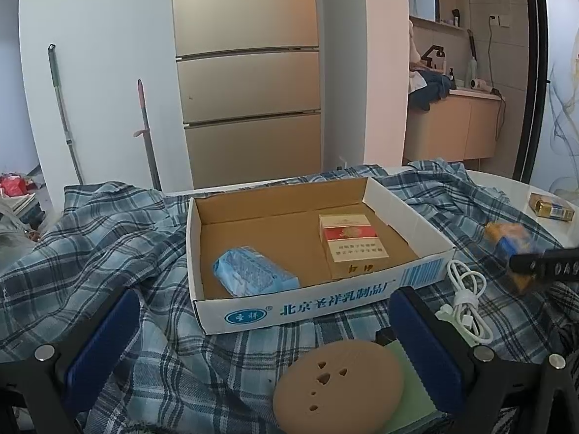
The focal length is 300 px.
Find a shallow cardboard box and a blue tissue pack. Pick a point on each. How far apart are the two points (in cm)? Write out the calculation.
Shallow cardboard box: at (314, 306), depth ≈ 22.7 cm
Blue tissue pack: at (253, 275), depth ≈ 25.0 cm
Offset across the image ≈ 5.3 cm
Depth offset = 25.0 - 22.7 = 2.3 cm
Straight-line distance = √(offset across the image² + depth offset²) = √(5.3² + 2.3²) = 5.8 cm
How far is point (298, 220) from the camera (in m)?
0.379
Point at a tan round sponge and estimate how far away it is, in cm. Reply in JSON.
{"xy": [338, 393], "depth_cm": 14.7}
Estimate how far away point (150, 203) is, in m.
0.434
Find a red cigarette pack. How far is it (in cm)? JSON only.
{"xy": [351, 245], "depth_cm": 28.9}
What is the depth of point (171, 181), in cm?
164.1
